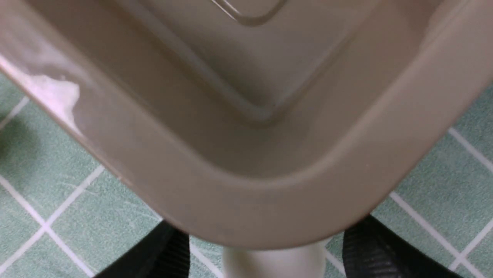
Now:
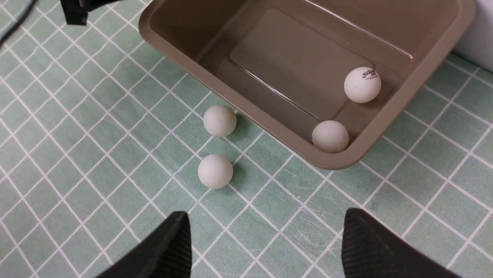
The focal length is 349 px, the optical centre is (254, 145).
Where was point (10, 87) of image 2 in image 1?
out of view
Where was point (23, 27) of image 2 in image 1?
out of view
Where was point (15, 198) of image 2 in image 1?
out of view
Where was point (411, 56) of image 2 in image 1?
out of view
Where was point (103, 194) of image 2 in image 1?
out of view
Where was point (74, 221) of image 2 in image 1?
out of view
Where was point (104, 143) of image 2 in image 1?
out of view
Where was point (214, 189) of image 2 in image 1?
out of view
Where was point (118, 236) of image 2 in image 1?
out of view
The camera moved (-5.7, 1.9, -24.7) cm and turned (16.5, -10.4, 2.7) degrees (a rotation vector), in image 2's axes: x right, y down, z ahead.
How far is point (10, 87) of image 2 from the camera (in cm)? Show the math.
In image 1: out of view, so can't triangulate
Depth ≈ 54.4 cm
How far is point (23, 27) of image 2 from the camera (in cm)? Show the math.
In image 1: out of view, so can't triangulate
Depth ≈ 58.7 cm
